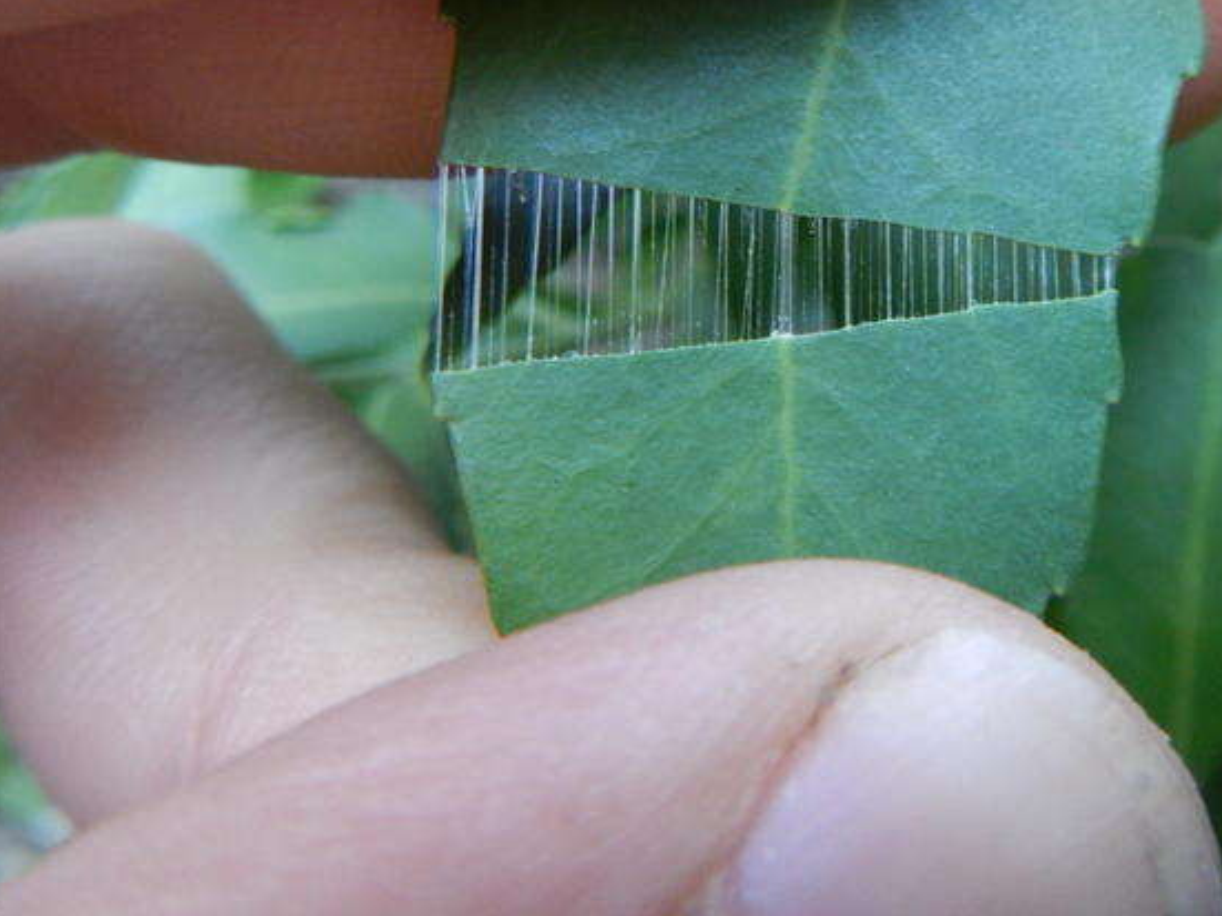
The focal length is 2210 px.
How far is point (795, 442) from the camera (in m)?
0.092
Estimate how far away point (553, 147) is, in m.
0.095
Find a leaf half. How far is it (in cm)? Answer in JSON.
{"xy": [854, 41], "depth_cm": 9.6}
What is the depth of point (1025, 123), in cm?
9.5
